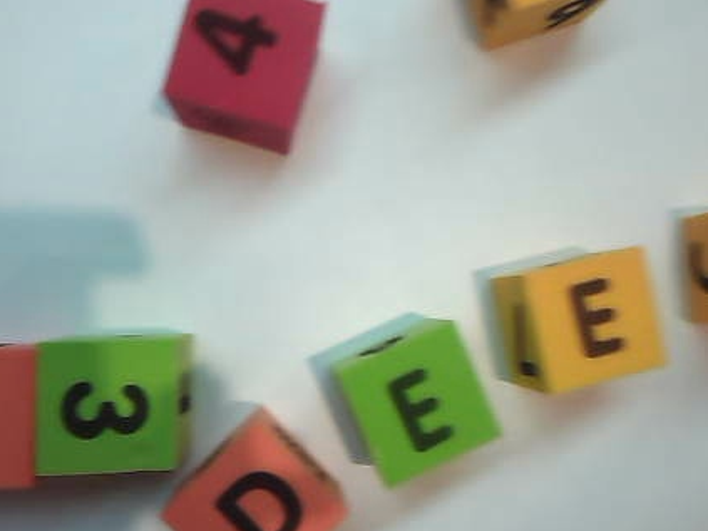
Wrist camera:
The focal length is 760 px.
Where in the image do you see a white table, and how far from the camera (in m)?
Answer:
x=10, y=143, 0.331 meters
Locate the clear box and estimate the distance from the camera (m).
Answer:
not in view
